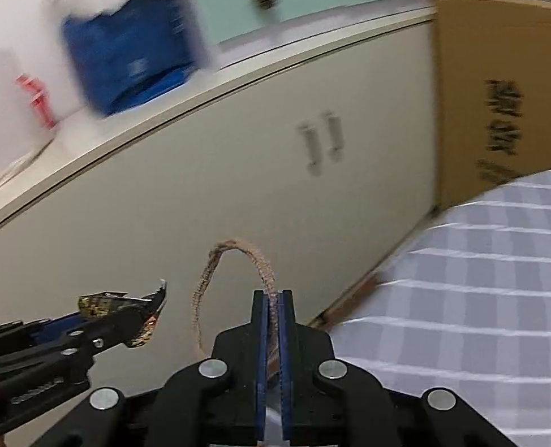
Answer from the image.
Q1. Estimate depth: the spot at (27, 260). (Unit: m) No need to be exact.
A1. Roughly 0.44 meters from the viewpoint.

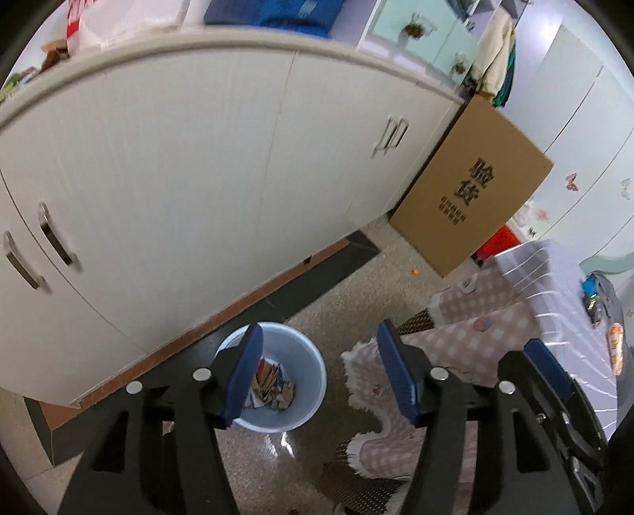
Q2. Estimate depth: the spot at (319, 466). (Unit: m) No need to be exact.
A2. Roughly 0.57 meters from the viewpoint.

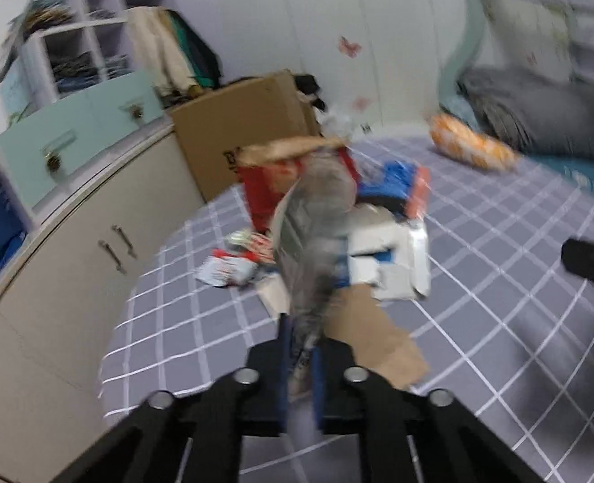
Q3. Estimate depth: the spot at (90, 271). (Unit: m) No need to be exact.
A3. Roughly 0.58 meters from the viewpoint.

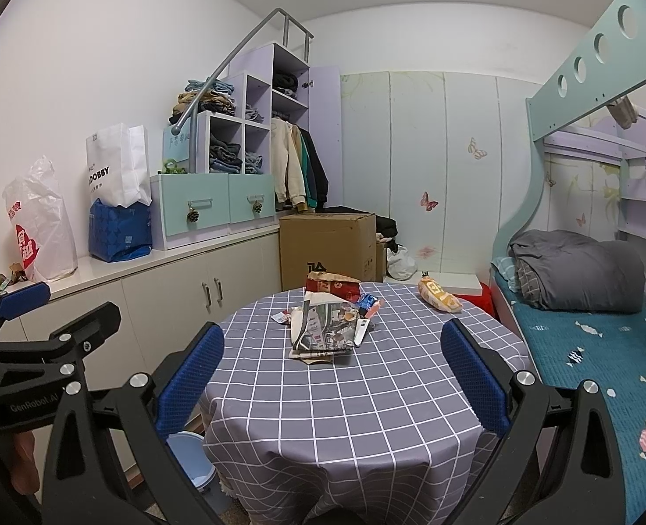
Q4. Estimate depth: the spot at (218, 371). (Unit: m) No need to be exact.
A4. Roughly 0.37 meters from the viewpoint.

